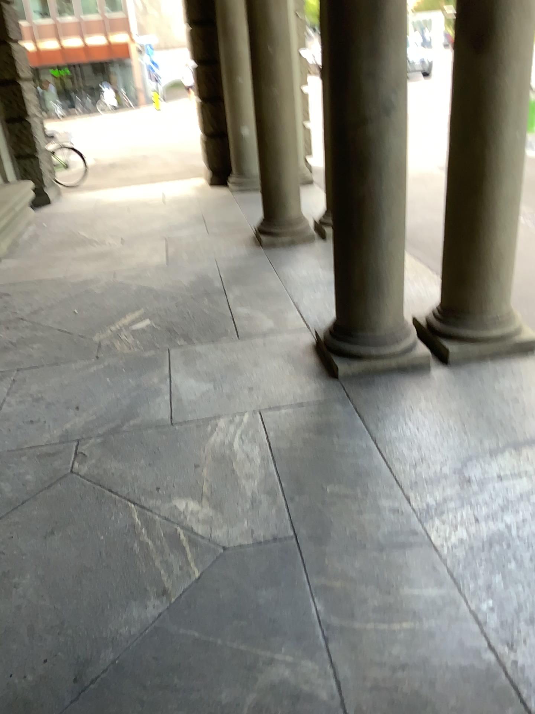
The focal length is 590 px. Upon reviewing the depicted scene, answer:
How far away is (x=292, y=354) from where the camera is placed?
12.1ft

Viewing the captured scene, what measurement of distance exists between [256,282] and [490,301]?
197 cm

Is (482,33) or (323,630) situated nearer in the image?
(323,630)

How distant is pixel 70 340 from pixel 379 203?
232cm

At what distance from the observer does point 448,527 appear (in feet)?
7.55

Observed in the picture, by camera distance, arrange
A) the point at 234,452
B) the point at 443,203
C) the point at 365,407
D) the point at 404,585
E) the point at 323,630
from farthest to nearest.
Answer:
the point at 443,203
the point at 365,407
the point at 234,452
the point at 404,585
the point at 323,630

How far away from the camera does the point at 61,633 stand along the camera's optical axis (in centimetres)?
203

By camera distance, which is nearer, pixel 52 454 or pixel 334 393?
pixel 52 454

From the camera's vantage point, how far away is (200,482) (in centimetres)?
267

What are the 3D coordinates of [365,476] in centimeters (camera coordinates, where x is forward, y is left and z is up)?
(261, -44, -56)

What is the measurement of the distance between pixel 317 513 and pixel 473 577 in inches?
25.2

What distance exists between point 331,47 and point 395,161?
2.21ft

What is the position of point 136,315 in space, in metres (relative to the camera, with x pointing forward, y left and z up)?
(4.44, 0.97, 0.26)

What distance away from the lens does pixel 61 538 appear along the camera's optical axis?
95.7 inches

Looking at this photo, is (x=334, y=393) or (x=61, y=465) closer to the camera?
(x=61, y=465)

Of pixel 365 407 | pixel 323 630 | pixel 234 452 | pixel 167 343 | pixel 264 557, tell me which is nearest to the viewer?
pixel 323 630

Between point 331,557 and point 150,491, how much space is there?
2.92ft

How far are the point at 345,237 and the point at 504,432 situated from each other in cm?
132

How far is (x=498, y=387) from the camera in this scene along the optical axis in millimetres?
3143

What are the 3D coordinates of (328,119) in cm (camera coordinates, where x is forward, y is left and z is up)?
(307, -33, 119)

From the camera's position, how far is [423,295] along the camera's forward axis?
3.78 m

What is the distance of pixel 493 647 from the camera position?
1836 mm

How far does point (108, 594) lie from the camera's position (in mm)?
2158
